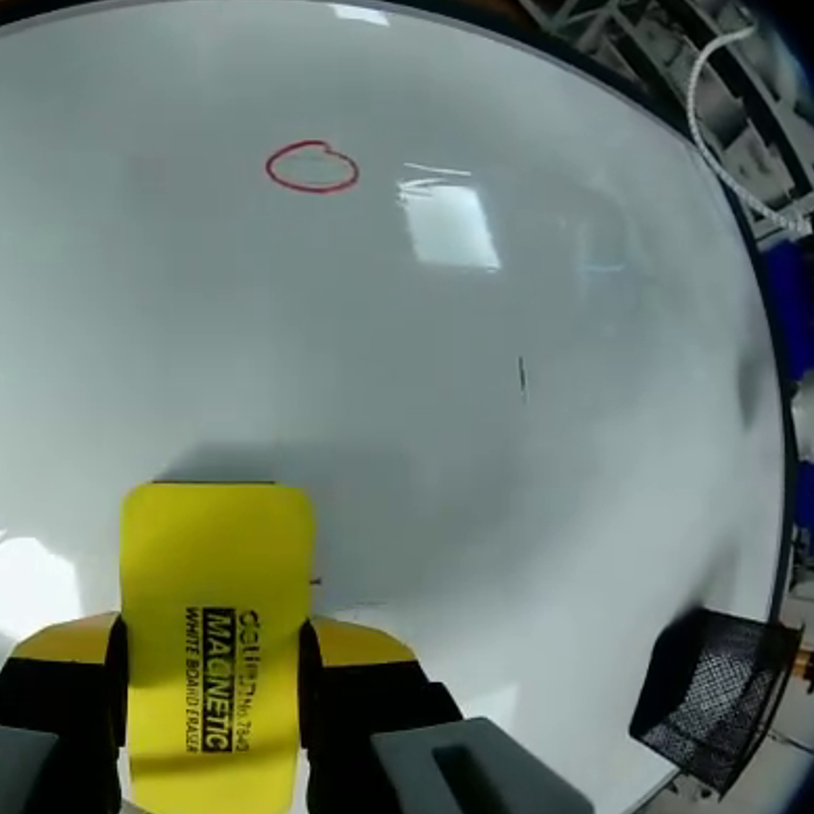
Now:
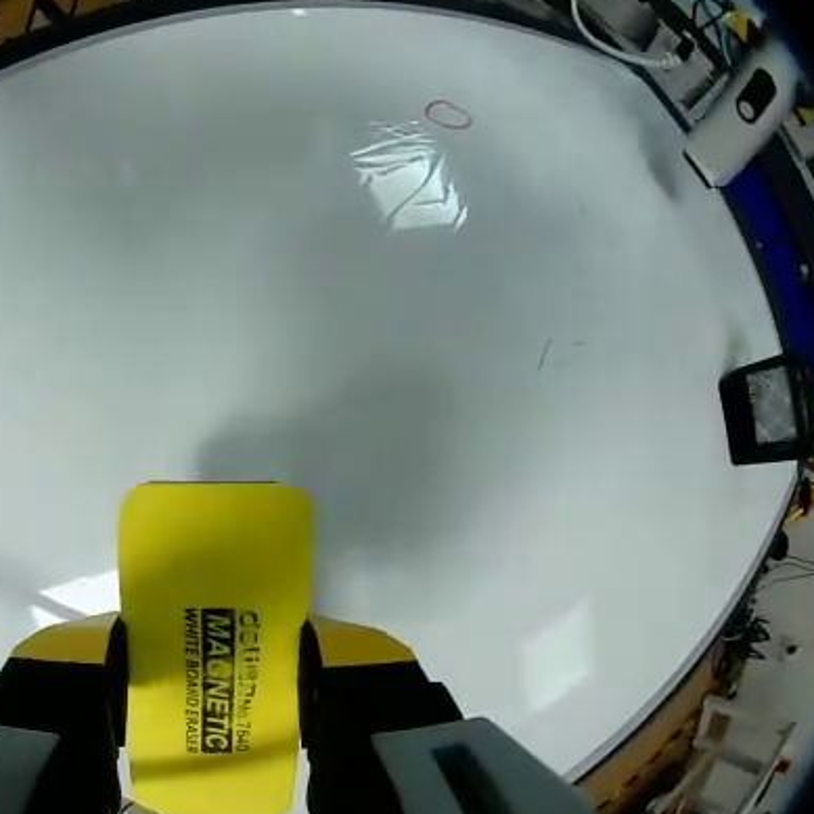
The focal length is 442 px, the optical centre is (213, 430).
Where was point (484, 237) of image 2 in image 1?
[245, 407]
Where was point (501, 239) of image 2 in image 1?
[282, 413]
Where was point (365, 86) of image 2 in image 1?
[185, 119]
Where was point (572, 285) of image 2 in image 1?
[411, 507]
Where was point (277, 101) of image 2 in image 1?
[38, 152]
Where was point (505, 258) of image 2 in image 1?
[272, 449]
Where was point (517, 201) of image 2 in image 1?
[368, 339]
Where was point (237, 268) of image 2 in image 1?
out of view
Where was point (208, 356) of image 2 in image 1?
out of view
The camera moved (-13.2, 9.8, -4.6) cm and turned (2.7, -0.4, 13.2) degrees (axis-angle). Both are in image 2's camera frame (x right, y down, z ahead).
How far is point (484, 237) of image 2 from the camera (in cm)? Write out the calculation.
Same point in image 1: (245, 407)
Lens distortion: too large to triangulate
Estimated depth ≈ 18.3 cm
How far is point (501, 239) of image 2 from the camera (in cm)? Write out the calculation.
Same point in image 1: (282, 413)
Lens distortion: too large to triangulate
Estimated depth ≈ 18.3 cm
